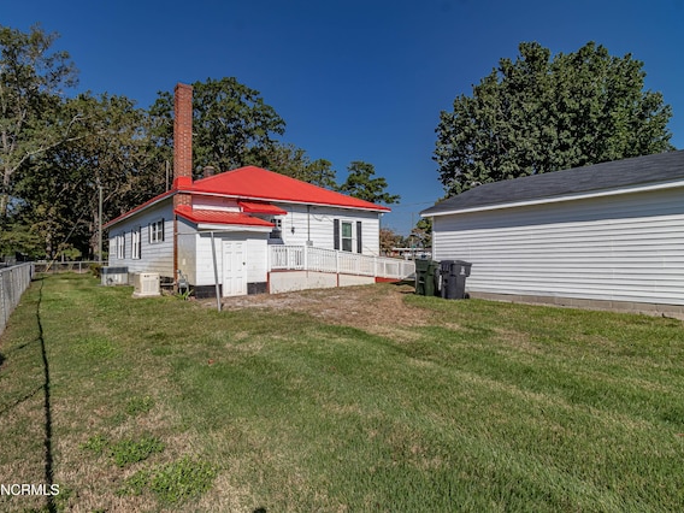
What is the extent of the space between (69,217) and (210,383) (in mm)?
38393

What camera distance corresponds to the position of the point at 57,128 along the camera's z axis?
31.5m

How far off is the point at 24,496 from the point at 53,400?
173 cm

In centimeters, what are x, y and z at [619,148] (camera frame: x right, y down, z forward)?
(1724, -670, 2358)

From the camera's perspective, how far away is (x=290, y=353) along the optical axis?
218 inches

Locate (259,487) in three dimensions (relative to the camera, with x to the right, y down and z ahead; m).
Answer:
(-0.55, 1.52, 2.48)

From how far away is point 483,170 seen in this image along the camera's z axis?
26.4 m

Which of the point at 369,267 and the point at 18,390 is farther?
the point at 369,267

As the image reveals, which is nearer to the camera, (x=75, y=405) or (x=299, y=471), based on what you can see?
(x=299, y=471)

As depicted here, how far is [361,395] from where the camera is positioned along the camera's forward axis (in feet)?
12.9

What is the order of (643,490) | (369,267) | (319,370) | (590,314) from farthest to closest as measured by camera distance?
1. (369,267)
2. (590,314)
3. (319,370)
4. (643,490)

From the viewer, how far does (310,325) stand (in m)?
7.56

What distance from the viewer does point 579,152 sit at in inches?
942

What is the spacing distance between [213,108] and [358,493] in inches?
1495

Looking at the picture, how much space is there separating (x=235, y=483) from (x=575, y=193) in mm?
10160

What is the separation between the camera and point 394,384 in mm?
4225

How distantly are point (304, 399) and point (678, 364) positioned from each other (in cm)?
497

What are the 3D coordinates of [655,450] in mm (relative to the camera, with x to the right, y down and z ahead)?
(2341, 1453, 2836)

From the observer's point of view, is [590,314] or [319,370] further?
[590,314]

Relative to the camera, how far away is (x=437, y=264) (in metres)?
12.0

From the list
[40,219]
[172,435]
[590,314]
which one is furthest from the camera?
[40,219]

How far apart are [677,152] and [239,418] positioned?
12515 millimetres

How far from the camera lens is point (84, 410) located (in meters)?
3.65
